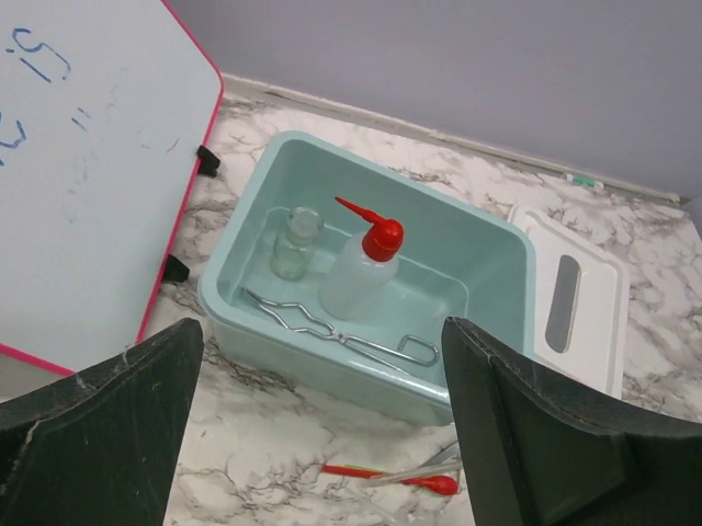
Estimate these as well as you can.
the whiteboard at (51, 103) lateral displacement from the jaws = left: 24 centimeters
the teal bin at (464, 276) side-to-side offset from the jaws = right: 15 centimeters
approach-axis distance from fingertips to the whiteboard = 28 centimeters
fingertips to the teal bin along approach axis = 27 centimeters
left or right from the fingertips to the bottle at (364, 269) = right
